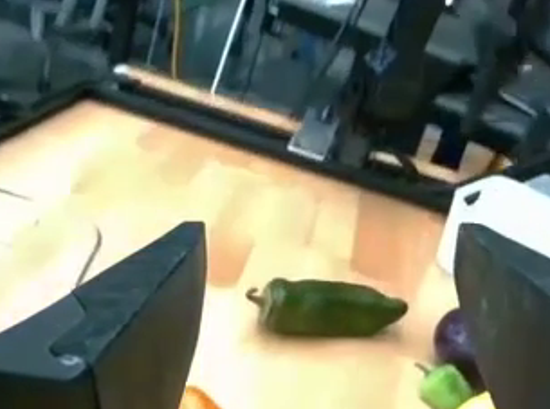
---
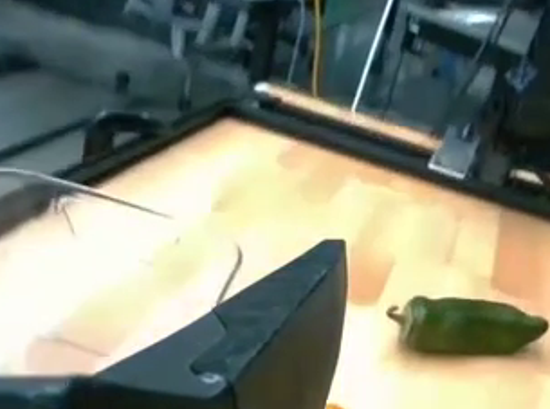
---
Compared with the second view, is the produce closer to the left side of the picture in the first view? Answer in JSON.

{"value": "yes"}

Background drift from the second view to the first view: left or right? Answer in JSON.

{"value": "left"}

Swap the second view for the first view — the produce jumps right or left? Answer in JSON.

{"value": "left"}

